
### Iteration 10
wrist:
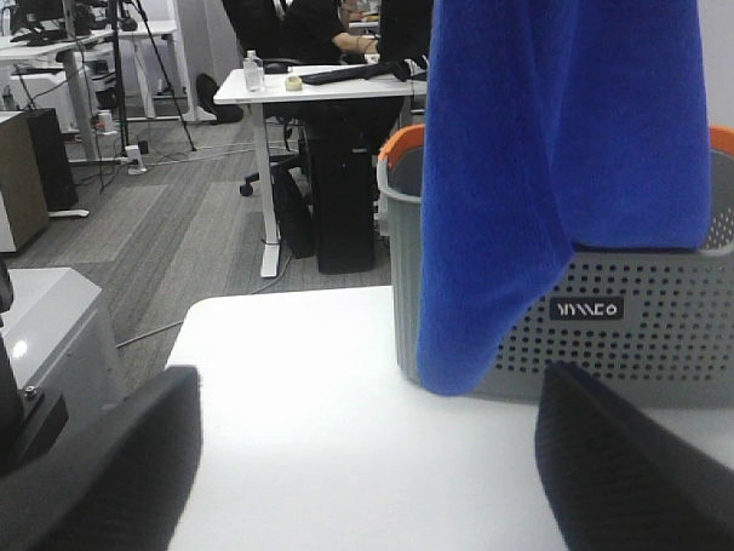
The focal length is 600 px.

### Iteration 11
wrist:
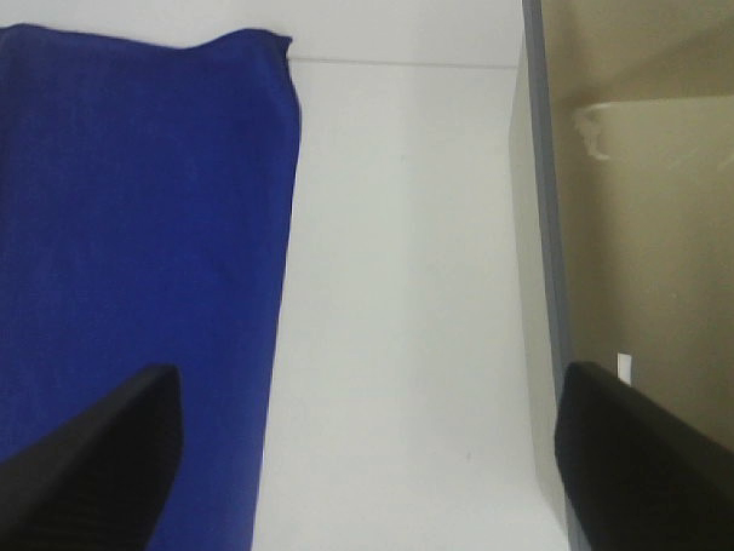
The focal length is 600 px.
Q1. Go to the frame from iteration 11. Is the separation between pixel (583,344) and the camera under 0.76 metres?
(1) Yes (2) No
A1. 1

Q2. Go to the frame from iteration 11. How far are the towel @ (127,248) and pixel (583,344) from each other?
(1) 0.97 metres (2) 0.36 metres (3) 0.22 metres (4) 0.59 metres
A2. 2

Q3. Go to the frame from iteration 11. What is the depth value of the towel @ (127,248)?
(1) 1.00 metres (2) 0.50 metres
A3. 2

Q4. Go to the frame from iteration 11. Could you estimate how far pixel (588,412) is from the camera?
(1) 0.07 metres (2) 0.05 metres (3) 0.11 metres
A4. 3

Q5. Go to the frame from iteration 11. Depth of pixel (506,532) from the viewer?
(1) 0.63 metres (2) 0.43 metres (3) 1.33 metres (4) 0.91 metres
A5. 2

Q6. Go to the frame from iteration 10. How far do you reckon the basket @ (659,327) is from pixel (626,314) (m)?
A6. 0.03 metres.

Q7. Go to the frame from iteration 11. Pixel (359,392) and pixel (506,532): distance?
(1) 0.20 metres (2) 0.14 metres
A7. 2

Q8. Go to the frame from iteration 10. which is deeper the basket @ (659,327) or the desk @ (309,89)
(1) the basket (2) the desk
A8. 2

